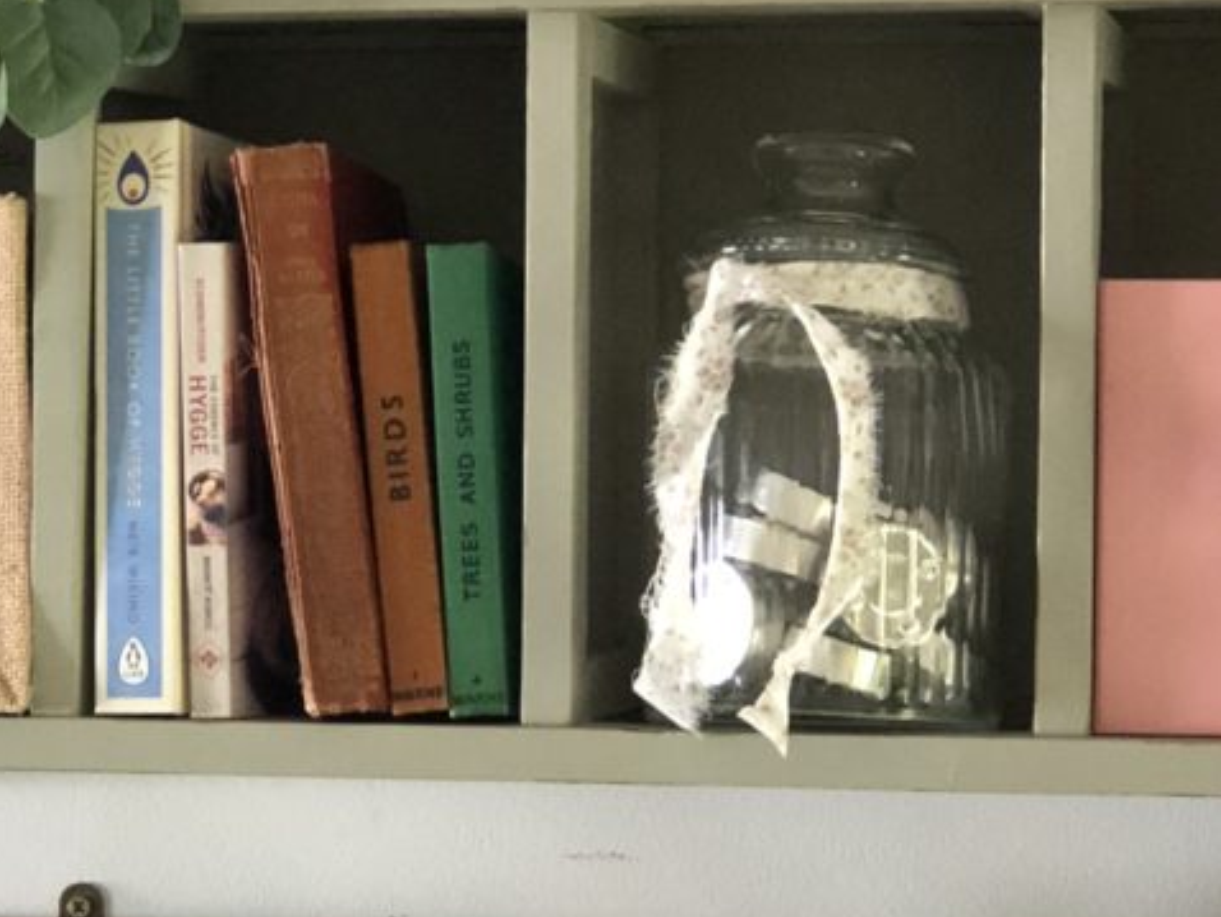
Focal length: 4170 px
the glass storage jar how wide
Round it.
Answer: 9cm
How much does the brown leather book at (315, 404) measure along its longest side? Round it.
Answer: 18cm
Estimate the physical length of the glass storage jar from the picture. Round it.
Answer: 18cm
Estimate how far from the lens the brown leather book at (315, 404) is. Round it.
Answer: 130cm
